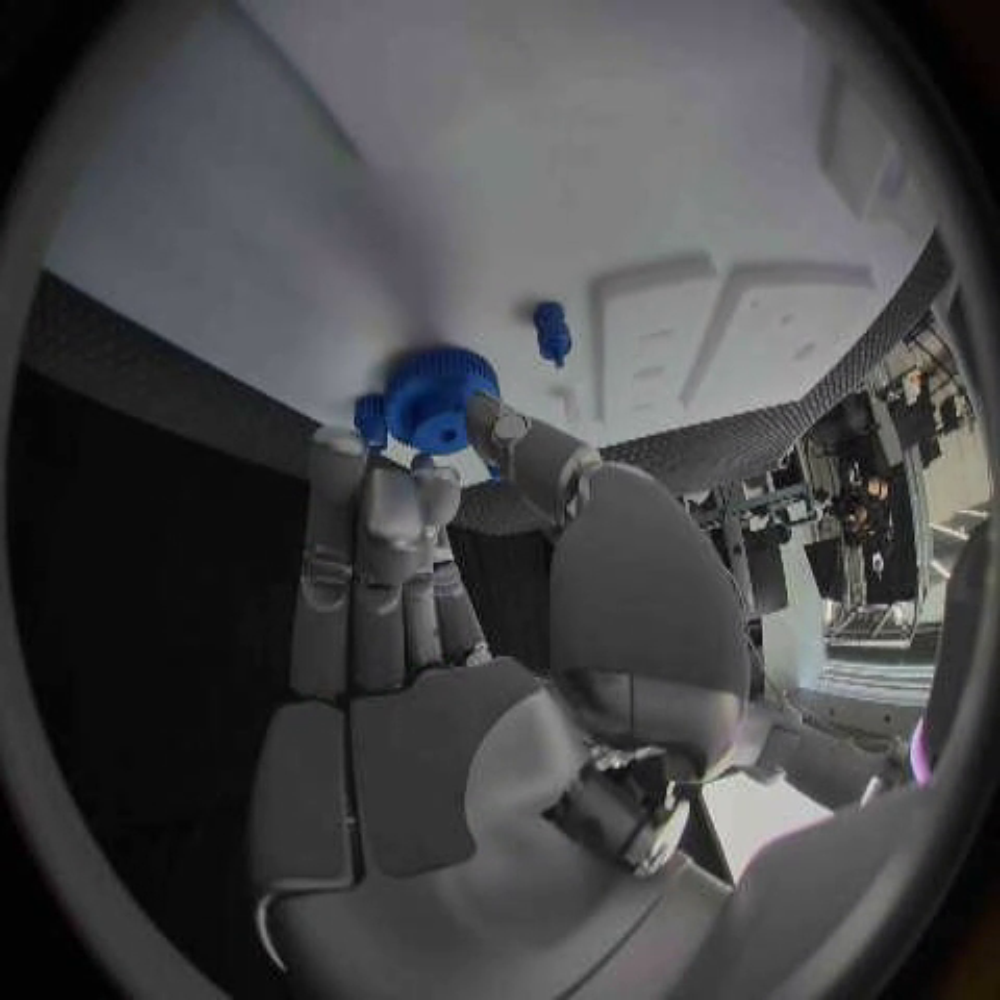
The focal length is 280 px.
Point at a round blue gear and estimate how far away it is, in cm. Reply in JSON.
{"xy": [428, 394], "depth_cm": 12.3}
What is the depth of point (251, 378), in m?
0.104
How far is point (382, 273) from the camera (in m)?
0.080
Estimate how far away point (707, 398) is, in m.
0.172
